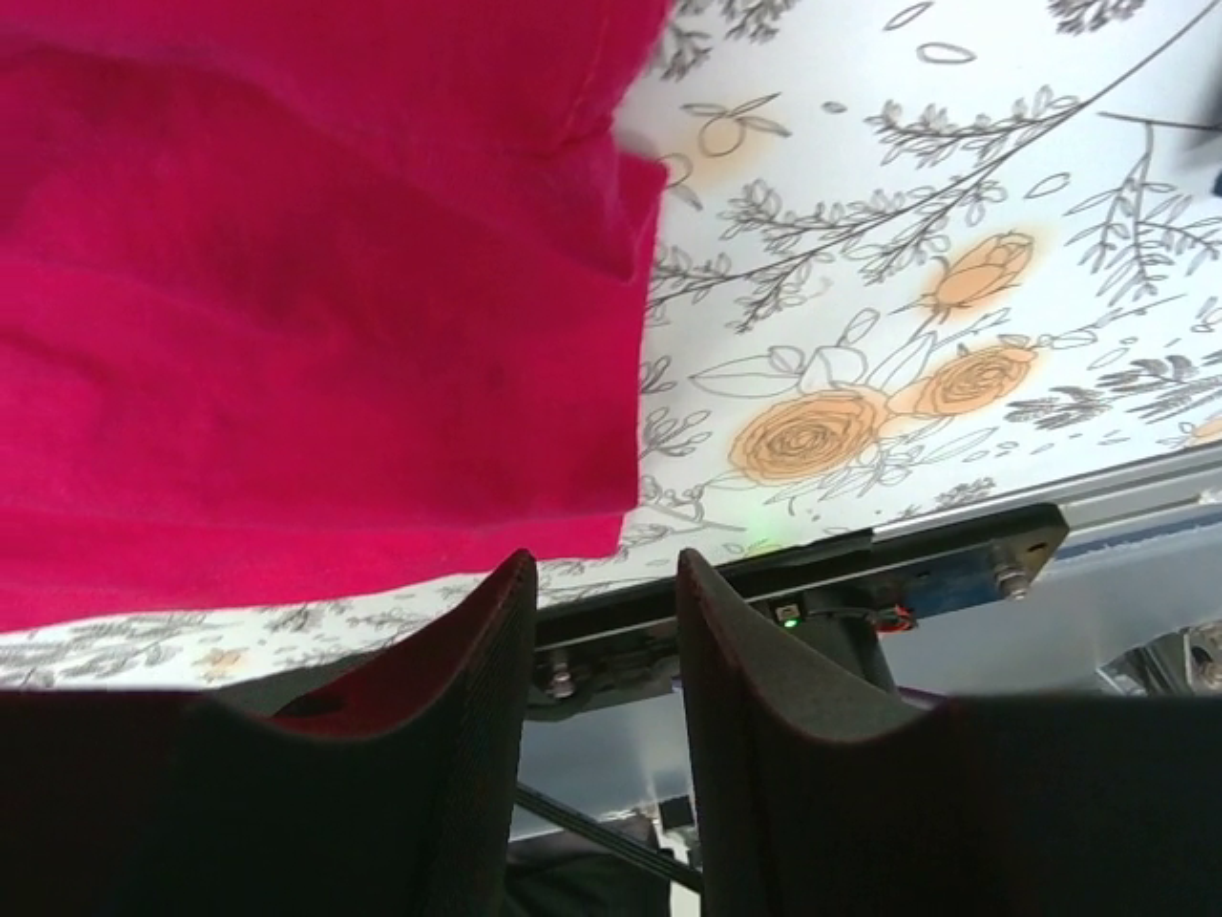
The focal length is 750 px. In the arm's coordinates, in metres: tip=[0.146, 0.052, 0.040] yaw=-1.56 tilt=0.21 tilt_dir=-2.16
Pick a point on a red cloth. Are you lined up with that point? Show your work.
Red cloth: at (329, 247)
Spot straight below the gripper: (586, 466)
Error right in the image ≈ -0.036 m
Error up in the image ≈ 0.059 m
Image right, in the arm's axes = (cos(yaw), sin(yaw)) = (cos(-1.56), sin(-1.56)) = (0.011, -1.000)
Image up, in the arm's axes = (-sin(yaw), cos(yaw)) = (1.000, 0.011)
Move = error right · image right + error up · image up = -0.036 · (0.011, -1.000) + 0.059 · (1.000, 0.011) = (0.059, 0.037) m
Target = tip + move = (0.146, 0.052) + (0.059, 0.037) = (0.205, 0.089) m
Length of the move = √(0.059² + 0.037²) = 0.070 m
Lined up (within 0.02 m)? 0.070 ≥ 0.02, so no
